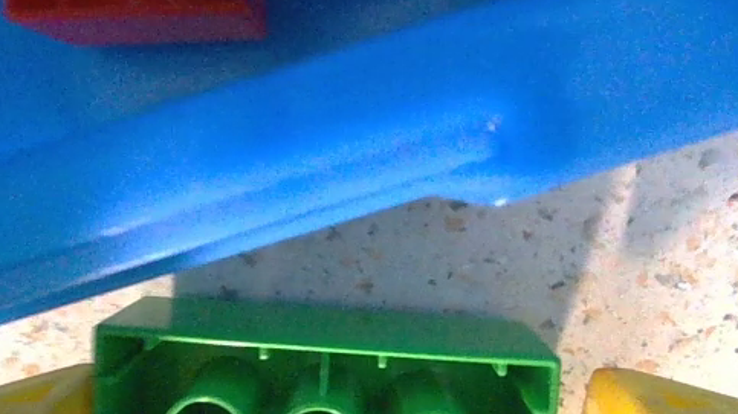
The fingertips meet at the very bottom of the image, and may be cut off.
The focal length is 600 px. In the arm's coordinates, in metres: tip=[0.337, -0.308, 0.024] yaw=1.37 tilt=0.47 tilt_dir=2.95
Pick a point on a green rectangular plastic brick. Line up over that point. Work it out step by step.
Green rectangular plastic brick: pixel (313, 342)
Where the gripper would land: (350, 399)
Gap right in the picture: about -0.005 m
Gap up in the picture: about 0.010 m
Picture right, in the arm's axes = (cos(yaw), sin(yaw)) = (cos(1.37), sin(1.37)) = (0.199, 0.980)
Picture up, in the arm's axes = (-sin(yaw), cos(yaw)) = (-0.980, 0.199)
Move = gap right * picture right + gap up * picture up = -0.005 * (0.199, 0.980) + 0.010 * (-0.980, 0.199) = (-0.011, -0.003) m
Goal = tip + move = (0.337, -0.308) + (-0.011, -0.003) = (0.326, -0.311) m
Distance to move = sqrt((-0.011)^2 + (-0.003)^2) = 0.011 m
Lined up before moving (within 0.02 m)? 0.011 < 0.02, so yes
